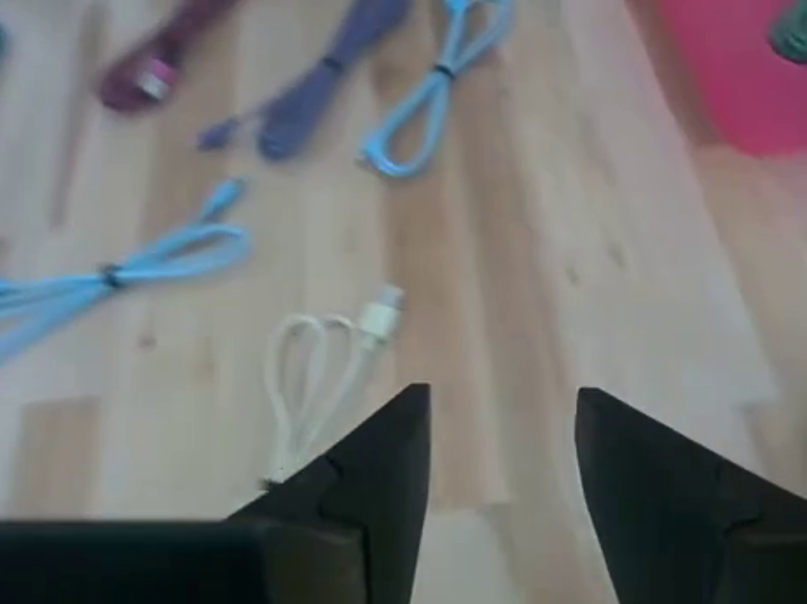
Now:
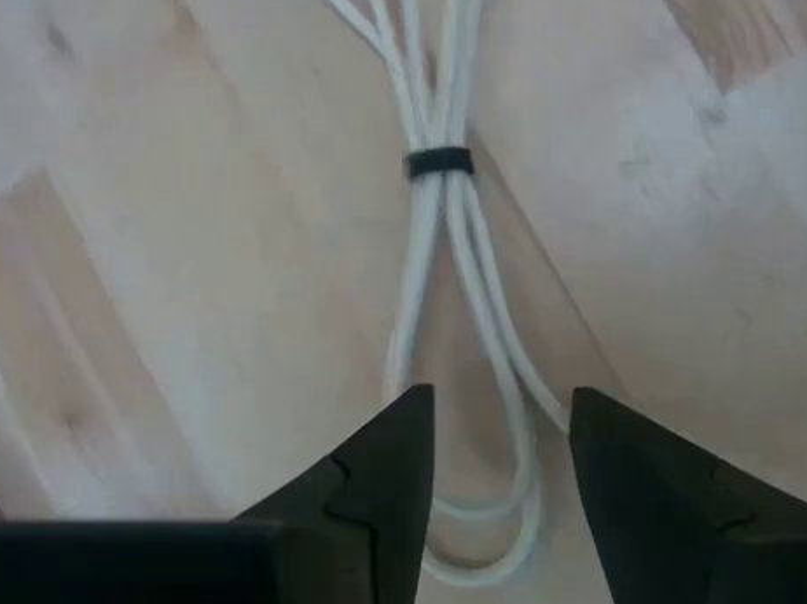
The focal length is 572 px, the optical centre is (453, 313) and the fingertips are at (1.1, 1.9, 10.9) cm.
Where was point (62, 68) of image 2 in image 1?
[139, 356]
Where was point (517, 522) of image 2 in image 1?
out of view
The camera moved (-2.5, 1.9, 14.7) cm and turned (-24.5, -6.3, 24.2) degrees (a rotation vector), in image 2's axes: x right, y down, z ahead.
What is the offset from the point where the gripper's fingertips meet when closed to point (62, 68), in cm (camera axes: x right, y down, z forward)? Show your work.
Match in image 1: (139, 356)
Lens distortion: small
With the camera's turn undone = (139, 356) rotated by (24.5, 6.3, -24.2) degrees = (205, 227)
Shift in y = 227 - 68 = 159 px
Pixels from centre = 227 - 313 = -86 px
Depth = (focal length · move down - pixels from centre · move ahead) / shift = (572 · 1.9 - (-86) · 14.7) / 159 = (1086.8 - (-1264.2)) / 159 = 2351 / 159 = 14.8 cm
Right of the camera = (x - centre x) · depth / focal length = (62 - 453) · 14.8 / 572 = -10.1 cm
Down from the camera = (y - centre y) · depth / focal length = (68 - 313) · 14.8 / 572 = -6.3 cm
Offset = (right, down, depth) - fingertips = (-10.1, -6.3, 14.8) - (1.1, 1.9, 10.9) = (-11.2, -8.2, 3.9) cm
Between the fingers? no
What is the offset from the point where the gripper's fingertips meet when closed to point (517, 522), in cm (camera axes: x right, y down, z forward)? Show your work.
Match in image 1: out of view, so can't triangulate
Depth by eye ≈ 11.9 cm
Right of the camera = (x - centre x) · depth / focal length = (517 - 453) · 11.9 / 572 = 1.3 cm
Down from the camera = (y - centre y) · depth / focal length = (522 - 313) · 11.9 / 572 = 4.3 cm
Offset = (right, down, depth) - fingertips = (1.3, 4.3, 11.9) - (1.1, 1.9, 10.9) = (0.2, 2.4, 1.0) cm
Between the fingers? no
